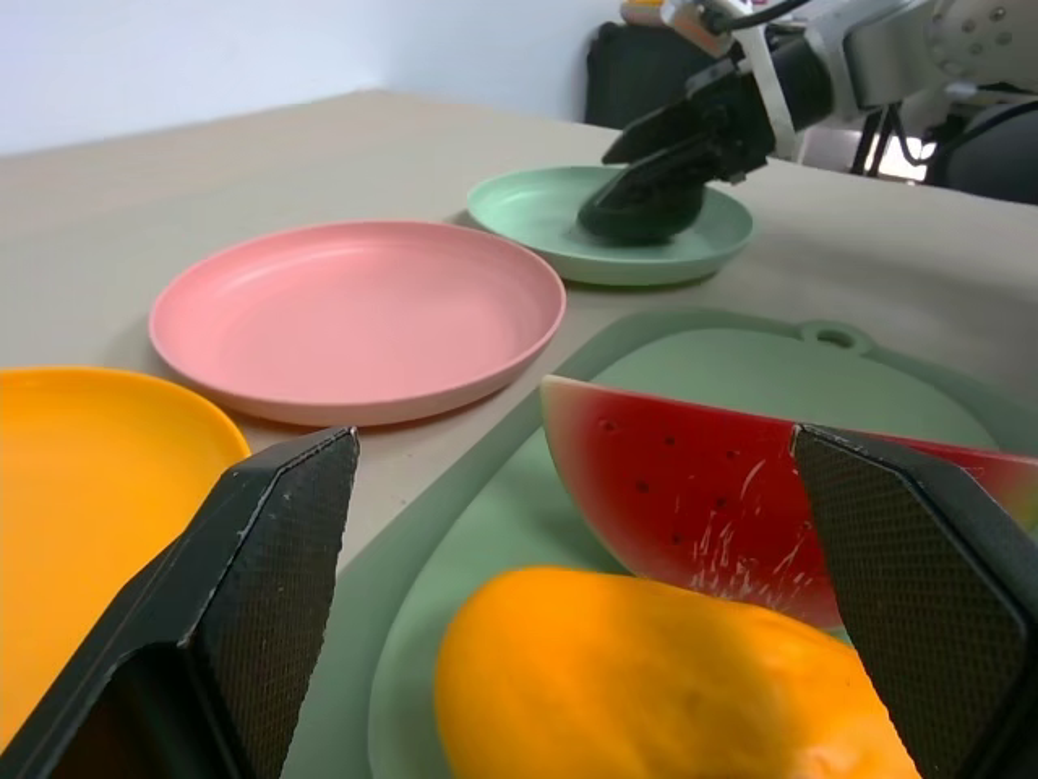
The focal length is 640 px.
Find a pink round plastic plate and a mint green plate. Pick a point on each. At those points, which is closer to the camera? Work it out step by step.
Pink round plastic plate: pixel (351, 323), depth ≈ 32.4 cm
Mint green plate: pixel (527, 206), depth ≈ 47.6 cm
Depths: 32.4 < 47.6
Closer to the camera: pink round plastic plate
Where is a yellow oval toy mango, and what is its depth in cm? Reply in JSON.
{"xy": [578, 674], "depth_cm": 11.6}
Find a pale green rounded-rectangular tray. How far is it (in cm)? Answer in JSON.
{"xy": [386, 572], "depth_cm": 19.6}
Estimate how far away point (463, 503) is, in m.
0.22
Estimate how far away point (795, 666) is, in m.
0.11
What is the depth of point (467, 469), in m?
0.24
